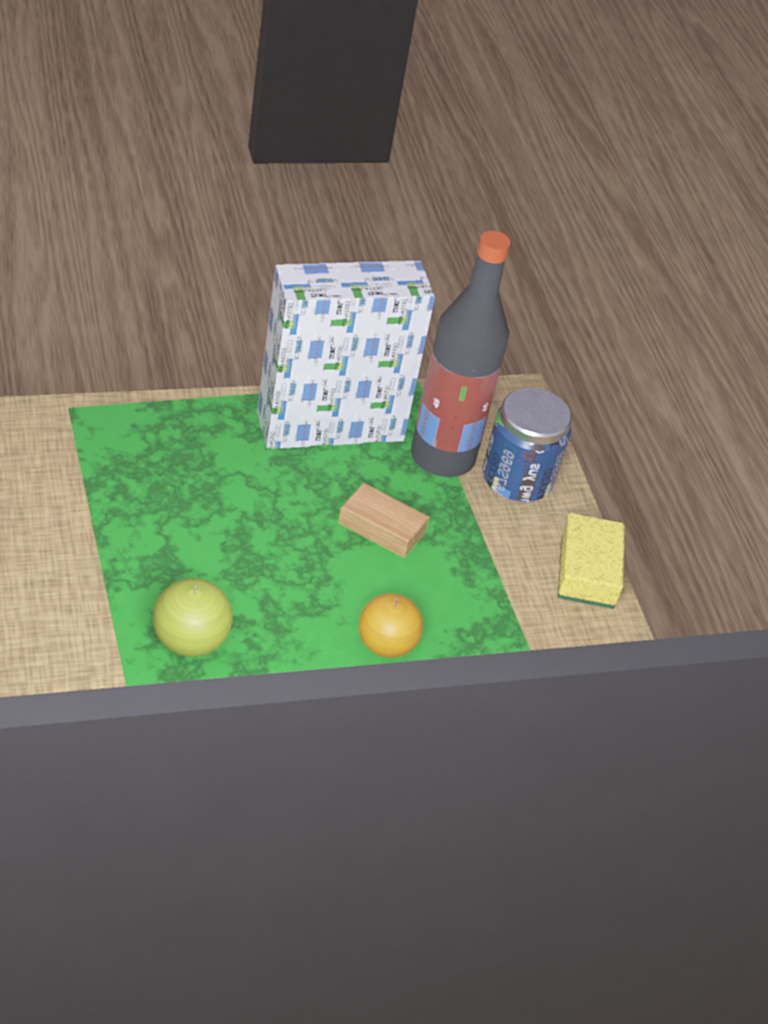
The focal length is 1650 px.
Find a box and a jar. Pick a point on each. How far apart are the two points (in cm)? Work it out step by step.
Box: pixel (343, 352), depth ~ 175.5 cm
Jar: pixel (527, 445), depth ~ 177.5 cm
Difference across the image ~ 22.0 cm
Depth difference = 177.5 - 175.5 = 2.0 cm
Distance = sqrt(difference across the image**2 + depth difference**2) = sqrt(22.0**2 + 2.0**2) = 22.1 cm
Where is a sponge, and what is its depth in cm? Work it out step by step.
Pixel: (591, 561)
Edges: (560, 559), (623, 563)
Size in pixels = sqrt((623 - 560)**2 + (563 - 559)**2) = 63 px
Actual size ~ 6.7 cm
Distance = focal length * actual size / size in pixels = 1650 * 6.7 / 63 = 175.5 cm
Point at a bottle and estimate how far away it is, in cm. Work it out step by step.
Pixel: (464, 368)
Edges: (433, 345), (501, 362)
Size in pixels = sqrt((501 - 433)**2 + (362 - 345)**2) = 70 px
Actual size ~ 7.4 cm
Distance = focal length * actual size / size in pixels = 1650 * 7.4 / 70 = 174.4 cm
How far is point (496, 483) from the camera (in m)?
1.828
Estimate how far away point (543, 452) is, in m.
1.778
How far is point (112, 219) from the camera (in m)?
3.212
